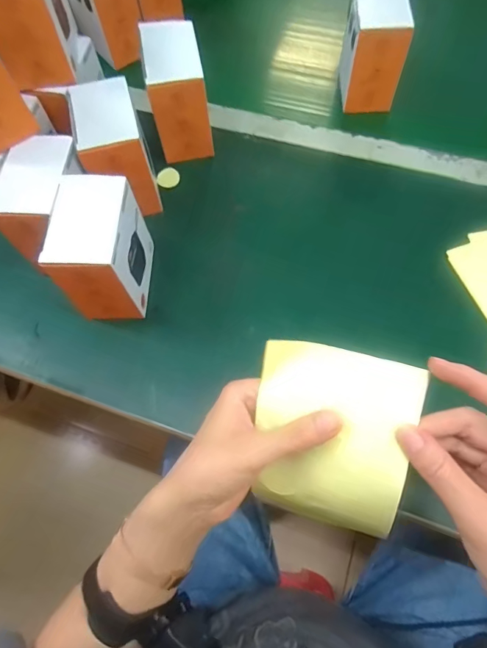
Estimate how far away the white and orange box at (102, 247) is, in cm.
42.4
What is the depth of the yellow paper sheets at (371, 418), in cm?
29.1
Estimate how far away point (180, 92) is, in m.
0.479
